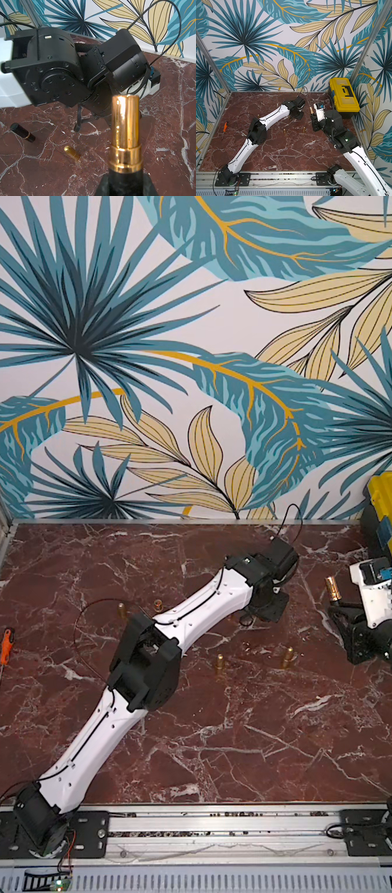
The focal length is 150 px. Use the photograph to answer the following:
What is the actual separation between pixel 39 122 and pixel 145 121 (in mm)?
329

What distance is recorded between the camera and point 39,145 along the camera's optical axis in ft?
1.500

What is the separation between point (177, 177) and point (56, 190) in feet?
0.970

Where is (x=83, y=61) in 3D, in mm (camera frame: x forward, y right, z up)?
(223, -19, 49)

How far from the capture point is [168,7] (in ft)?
1.504

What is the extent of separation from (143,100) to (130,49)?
30.0 centimetres

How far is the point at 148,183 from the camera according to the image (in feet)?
0.260

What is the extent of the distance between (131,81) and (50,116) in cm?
36.2

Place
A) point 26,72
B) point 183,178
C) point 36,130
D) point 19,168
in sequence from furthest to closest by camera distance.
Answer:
1. point 36,130
2. point 19,168
3. point 183,178
4. point 26,72

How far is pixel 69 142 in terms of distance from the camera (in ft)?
1.446

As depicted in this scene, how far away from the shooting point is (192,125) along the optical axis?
0.378m

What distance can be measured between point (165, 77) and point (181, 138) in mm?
209

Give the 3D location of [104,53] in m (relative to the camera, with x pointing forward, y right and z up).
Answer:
(0.206, 0.011, 0.058)

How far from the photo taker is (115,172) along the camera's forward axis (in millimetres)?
78

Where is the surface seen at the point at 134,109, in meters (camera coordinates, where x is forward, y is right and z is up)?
(0.076, 0.020, -0.006)

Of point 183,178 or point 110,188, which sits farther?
point 183,178

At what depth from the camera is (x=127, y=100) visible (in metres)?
0.075

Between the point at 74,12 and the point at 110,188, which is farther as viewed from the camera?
the point at 74,12

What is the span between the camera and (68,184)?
0.379 meters

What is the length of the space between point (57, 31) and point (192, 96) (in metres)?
0.427

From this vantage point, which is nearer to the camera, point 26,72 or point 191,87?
point 26,72

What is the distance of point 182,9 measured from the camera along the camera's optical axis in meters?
0.437

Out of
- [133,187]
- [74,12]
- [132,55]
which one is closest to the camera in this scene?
[133,187]
